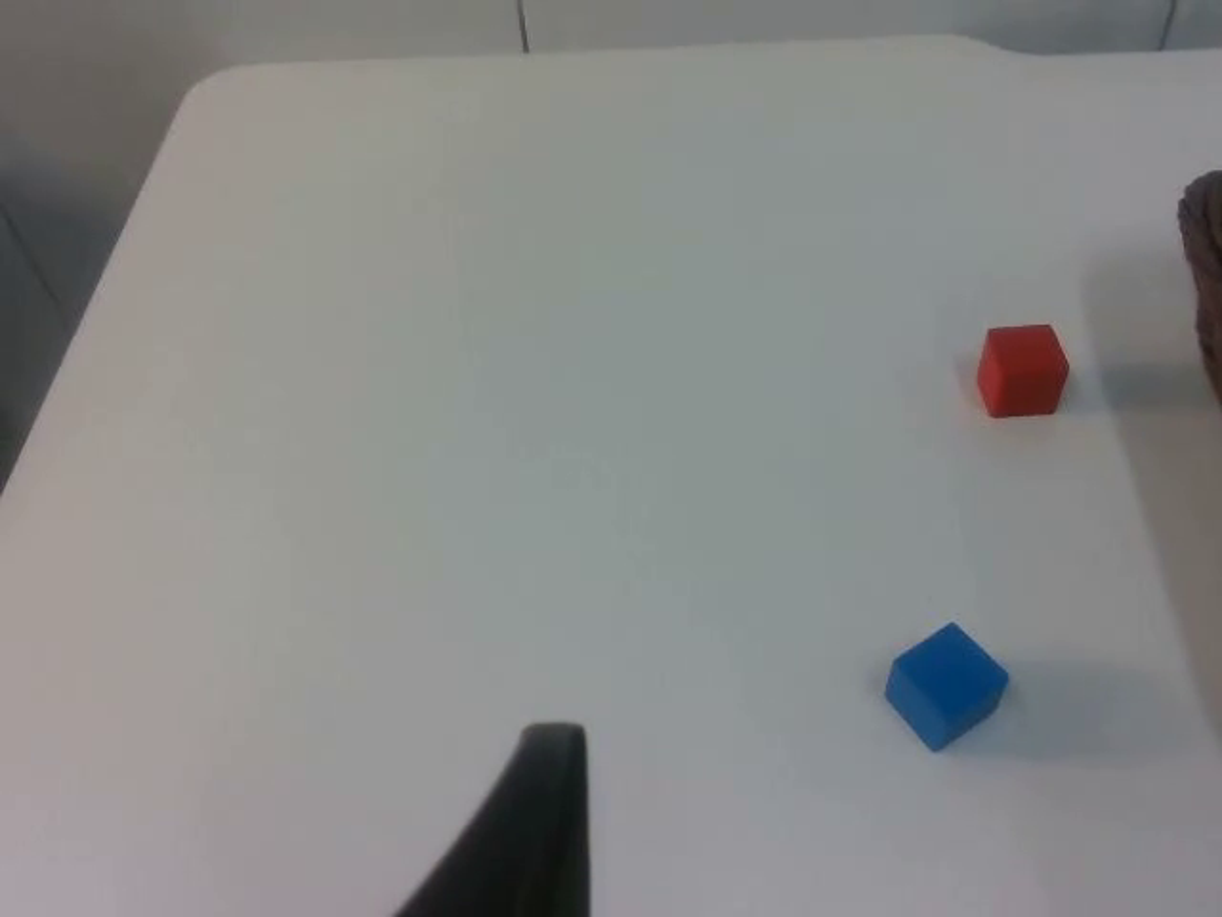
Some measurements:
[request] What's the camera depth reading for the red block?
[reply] I'd estimate 0.507 m.
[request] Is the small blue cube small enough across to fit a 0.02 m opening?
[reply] No.
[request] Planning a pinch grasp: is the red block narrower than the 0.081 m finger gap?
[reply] Yes.
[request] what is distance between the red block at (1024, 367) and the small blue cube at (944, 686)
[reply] Roughly 0.165 m in a straight line.
